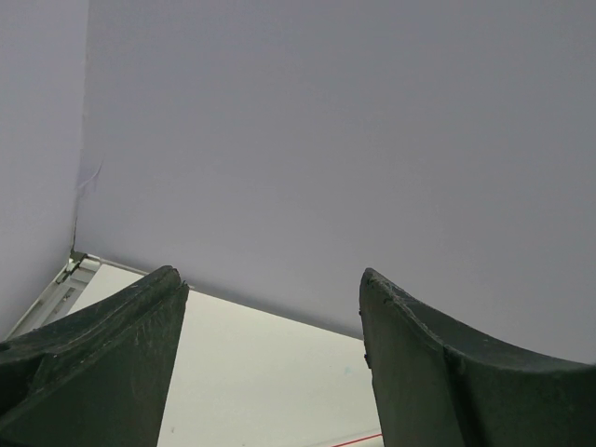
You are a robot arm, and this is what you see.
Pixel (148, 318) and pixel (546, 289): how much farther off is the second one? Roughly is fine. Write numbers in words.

Fifty-five centimetres.

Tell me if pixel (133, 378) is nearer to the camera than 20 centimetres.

Yes.

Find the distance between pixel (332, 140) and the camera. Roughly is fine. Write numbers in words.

Fifty-four centimetres.

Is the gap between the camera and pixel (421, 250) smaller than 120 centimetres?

Yes.

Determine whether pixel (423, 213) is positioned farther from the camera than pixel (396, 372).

Yes.

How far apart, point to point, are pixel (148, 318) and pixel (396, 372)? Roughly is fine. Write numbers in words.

Seven centimetres.

